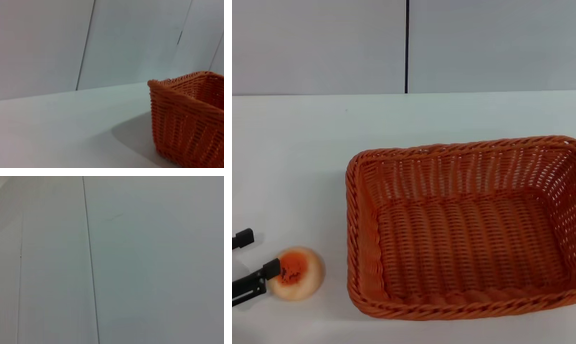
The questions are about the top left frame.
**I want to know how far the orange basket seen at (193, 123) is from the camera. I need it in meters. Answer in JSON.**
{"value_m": 0.301}

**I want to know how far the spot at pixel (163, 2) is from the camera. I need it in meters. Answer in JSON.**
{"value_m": 0.575}

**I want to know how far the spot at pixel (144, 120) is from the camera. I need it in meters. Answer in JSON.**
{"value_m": 0.469}

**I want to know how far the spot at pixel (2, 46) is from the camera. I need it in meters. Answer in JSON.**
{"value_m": 0.353}

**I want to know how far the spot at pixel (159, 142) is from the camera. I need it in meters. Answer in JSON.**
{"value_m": 0.352}

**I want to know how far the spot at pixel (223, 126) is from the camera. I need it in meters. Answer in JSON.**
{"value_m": 0.275}

